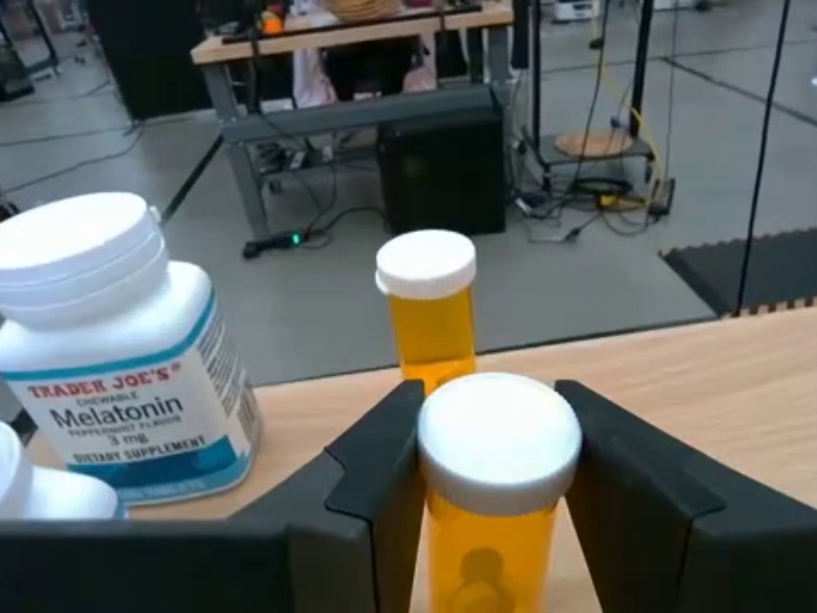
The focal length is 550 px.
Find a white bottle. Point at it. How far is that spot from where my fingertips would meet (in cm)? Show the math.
Where the fingertips would meet: at (486, 408), depth ≈ 11.0 cm
White bottle: at (114, 356), depth ≈ 12.8 cm
Forward = object depth - fingertip depth = 12.8 - 11.0 = 1.8 cm
Right of the fingertips ≈ -8.5 cm
Down from the fingertips ≈ -0.9 cm
Straight-line distance = √(forward² + right² + down²) = √(1.8² + (-8.5)² + (-0.9)²) = 8.7 cm
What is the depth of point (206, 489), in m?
0.159
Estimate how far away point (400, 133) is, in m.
2.086
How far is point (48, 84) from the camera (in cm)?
539.6
